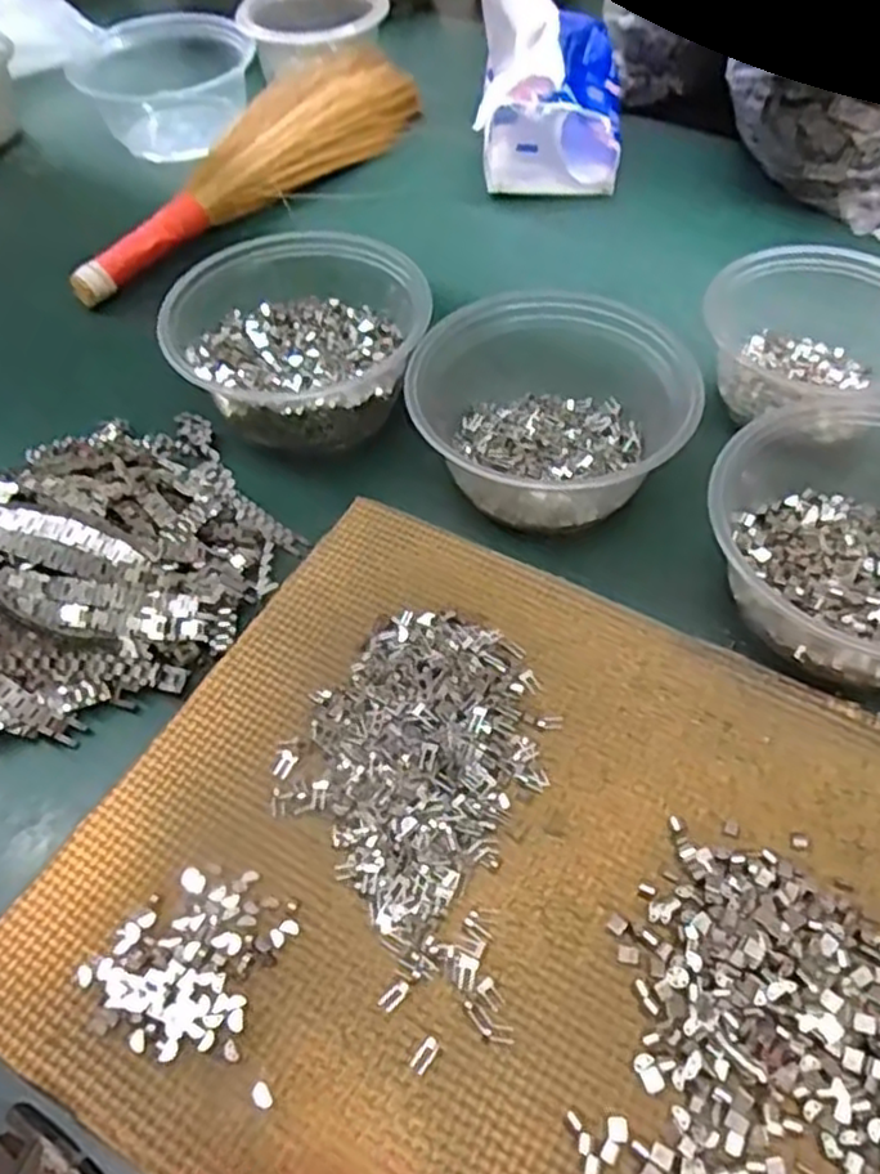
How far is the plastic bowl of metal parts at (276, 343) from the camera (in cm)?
44.7
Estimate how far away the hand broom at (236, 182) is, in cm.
58.3
